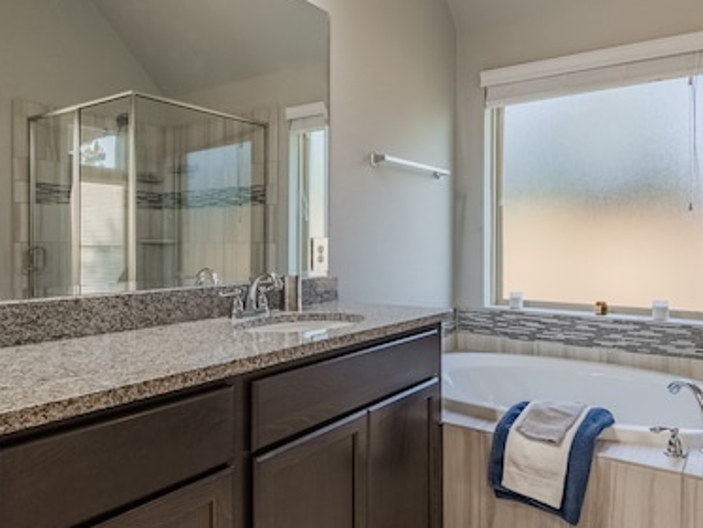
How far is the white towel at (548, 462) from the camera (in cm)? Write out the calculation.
Endpoints: (555, 403), (527, 498)
Actual size ≈ 30.5 cm
Apparent size = √((555 − 527)² + (498 − 403)²) = 99 px
Focal length ≈ 570 px
Depth = focal length × actual size / apparent size = 570 × 30.5 / 99 = 175.6 cm
